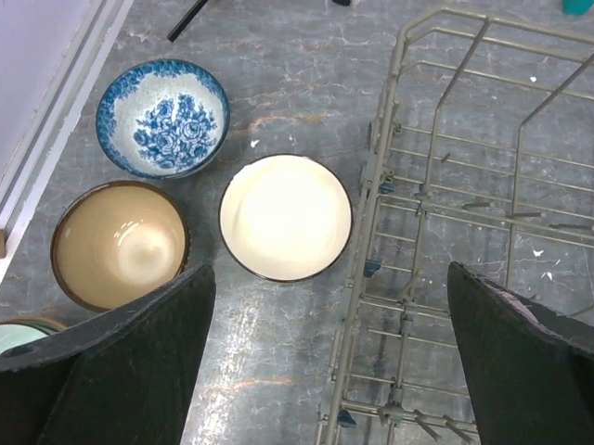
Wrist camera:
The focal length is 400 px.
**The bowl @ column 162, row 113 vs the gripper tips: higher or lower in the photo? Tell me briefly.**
In the photo, the bowl @ column 162, row 113 appears higher than the gripper tips.

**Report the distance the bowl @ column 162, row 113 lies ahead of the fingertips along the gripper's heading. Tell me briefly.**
26.4 cm in the pointing direction.

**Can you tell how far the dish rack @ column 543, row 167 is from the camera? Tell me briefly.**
The depth is 43.3 cm.

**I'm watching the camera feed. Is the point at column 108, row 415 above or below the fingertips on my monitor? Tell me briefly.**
In the picture, the point at column 108, row 415 is below the fingertips.

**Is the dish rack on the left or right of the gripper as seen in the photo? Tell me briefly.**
My answer: right.

